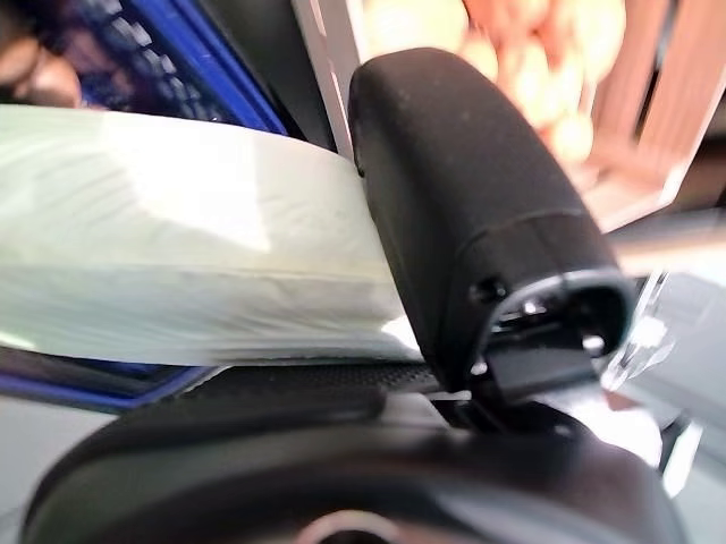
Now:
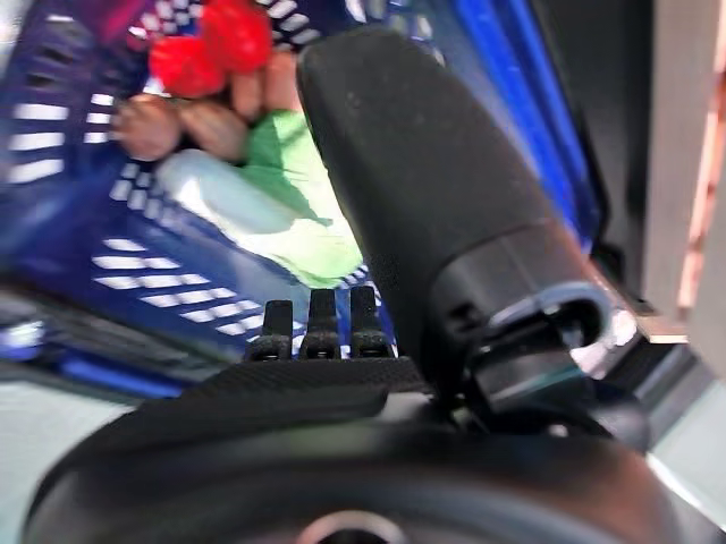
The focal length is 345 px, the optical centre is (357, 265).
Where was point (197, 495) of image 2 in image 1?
on the gripper
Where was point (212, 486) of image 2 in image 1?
on the gripper
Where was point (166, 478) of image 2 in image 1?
on the gripper
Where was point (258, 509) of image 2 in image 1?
on the gripper
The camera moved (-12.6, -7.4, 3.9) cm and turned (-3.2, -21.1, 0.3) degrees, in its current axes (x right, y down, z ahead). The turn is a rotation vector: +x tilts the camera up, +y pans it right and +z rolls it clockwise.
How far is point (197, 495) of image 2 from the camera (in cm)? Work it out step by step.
In image 1: it moves with the camera, so can't triangulate
Depth: about 4.5 cm
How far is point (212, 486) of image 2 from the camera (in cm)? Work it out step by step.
In image 1: it moves with the camera, so can't triangulate
Depth: about 4.6 cm
